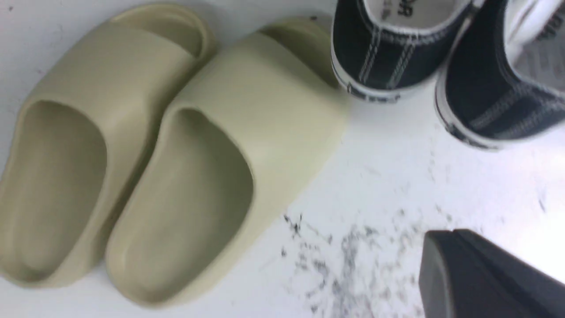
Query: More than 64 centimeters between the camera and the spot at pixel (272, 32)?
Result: No.
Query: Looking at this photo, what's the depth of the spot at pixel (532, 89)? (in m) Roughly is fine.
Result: Around 0.17 meters.
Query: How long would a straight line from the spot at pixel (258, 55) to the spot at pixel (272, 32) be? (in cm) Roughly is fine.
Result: About 3 centimeters.
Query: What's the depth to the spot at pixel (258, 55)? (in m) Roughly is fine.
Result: 0.27 meters.
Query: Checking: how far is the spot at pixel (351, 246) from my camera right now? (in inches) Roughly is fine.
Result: The camera is 12 inches from the spot at pixel (351, 246).
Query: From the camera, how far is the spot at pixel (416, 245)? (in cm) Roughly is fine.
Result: 11 centimeters, roughly.
